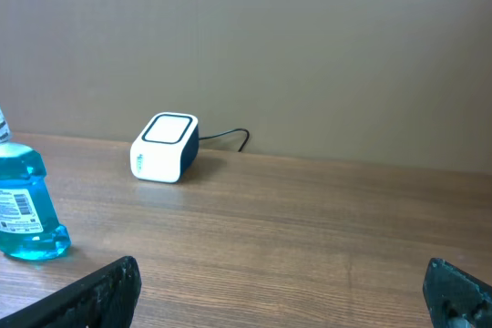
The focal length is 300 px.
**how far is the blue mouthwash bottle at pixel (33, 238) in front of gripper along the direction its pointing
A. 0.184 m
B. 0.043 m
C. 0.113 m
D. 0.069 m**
A.

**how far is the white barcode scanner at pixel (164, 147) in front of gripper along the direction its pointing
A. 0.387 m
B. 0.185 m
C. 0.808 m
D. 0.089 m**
A.

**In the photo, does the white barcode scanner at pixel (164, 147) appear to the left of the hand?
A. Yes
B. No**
A.

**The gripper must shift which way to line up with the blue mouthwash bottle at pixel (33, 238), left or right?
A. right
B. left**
B.

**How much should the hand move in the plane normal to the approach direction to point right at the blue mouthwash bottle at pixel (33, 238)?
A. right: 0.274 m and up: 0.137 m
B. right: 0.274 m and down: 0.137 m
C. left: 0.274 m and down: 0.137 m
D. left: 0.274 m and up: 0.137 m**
C.

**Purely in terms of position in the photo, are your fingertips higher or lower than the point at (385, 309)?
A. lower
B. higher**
B.

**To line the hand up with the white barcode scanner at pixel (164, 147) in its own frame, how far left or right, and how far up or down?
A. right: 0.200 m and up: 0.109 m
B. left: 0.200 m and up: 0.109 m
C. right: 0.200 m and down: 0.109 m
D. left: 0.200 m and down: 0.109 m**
D.

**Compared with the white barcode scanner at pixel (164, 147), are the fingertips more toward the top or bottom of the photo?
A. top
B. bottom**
B.

